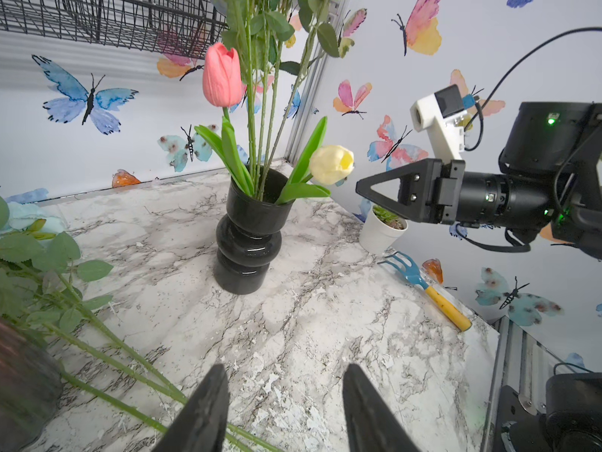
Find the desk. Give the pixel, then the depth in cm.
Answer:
(307, 332), 41.4 cm

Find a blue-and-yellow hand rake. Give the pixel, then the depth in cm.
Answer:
(424,287), 58.6 cm

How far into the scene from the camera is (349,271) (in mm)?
561

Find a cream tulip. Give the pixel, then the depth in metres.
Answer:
(330, 164), 0.221 metres

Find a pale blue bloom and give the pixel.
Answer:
[28, 215]

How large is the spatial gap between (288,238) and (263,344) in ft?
0.786

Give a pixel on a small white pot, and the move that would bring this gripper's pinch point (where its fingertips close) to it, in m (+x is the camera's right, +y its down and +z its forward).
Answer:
[381,231], offset (0.189, -0.040, 0.500)

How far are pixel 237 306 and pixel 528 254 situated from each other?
24.76 inches

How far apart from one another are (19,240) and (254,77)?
36.3 centimetres

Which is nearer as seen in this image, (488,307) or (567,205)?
(567,205)

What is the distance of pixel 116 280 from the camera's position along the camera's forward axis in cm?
35.5

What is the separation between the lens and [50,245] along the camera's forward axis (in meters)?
0.327

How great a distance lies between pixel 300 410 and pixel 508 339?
528 millimetres

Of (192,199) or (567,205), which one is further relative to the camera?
(192,199)

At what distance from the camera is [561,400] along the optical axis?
1.099 ft

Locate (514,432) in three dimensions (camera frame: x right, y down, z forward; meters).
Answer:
(0.306, 0.279, 0.384)

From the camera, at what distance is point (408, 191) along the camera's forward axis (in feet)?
0.968

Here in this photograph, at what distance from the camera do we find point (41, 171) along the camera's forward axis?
0.400 meters

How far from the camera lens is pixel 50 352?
26.7cm

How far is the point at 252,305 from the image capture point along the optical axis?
0.411 meters

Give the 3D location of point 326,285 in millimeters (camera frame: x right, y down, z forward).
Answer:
(50, 111, 506)

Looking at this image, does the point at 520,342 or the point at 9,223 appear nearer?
the point at 9,223
